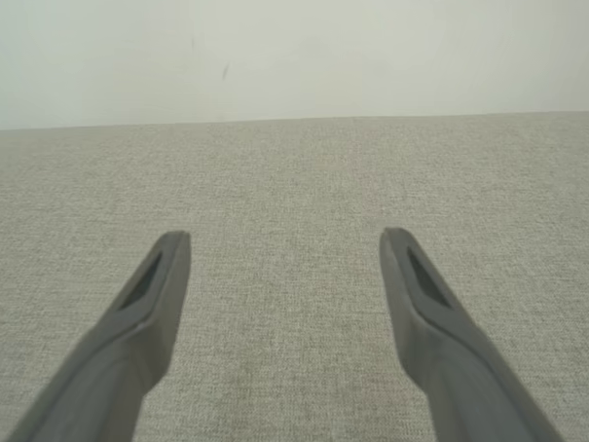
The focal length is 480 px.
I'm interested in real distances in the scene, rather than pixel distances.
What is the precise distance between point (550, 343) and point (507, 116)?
280 millimetres

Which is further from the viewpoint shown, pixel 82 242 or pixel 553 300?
pixel 82 242

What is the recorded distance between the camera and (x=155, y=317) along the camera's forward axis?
0.088m

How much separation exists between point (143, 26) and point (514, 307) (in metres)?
0.520

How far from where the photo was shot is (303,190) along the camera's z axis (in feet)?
1.015

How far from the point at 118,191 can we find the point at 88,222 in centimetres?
3.7

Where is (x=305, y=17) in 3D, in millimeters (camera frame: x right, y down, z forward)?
(13, -233, 545)

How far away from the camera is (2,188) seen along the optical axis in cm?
33.2

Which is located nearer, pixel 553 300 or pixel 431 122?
pixel 553 300

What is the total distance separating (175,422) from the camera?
18.1 cm

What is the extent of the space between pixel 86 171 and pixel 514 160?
308 mm

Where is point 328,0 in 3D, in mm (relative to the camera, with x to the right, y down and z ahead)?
(39, -247, 534)

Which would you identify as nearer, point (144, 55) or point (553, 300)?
point (553, 300)

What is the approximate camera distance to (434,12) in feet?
1.742

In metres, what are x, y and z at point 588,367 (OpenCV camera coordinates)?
(0.121, 0.060, 0.189)

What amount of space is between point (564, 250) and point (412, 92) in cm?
37.4

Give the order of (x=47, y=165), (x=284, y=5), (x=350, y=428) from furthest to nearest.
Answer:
(x=284, y=5)
(x=47, y=165)
(x=350, y=428)

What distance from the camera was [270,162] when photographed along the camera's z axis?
34.9 cm

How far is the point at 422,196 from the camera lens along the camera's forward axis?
0.296 metres

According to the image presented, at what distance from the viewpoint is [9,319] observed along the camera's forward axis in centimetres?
22.6

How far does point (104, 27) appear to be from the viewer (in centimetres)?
56.8

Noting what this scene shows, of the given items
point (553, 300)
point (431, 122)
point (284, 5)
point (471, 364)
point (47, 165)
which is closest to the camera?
point (471, 364)

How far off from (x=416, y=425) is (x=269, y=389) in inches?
2.30
